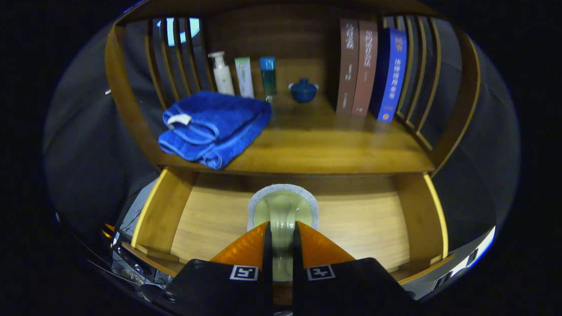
> Is the white pump bottle seen at <222, 73> out past 200mm from the camera? (Y/N)
Y.
> How far from the camera would you say the white-green tube seen at <243, 76> is?
367mm.
> Depth of point <327, 39> from the viewer?
329mm.
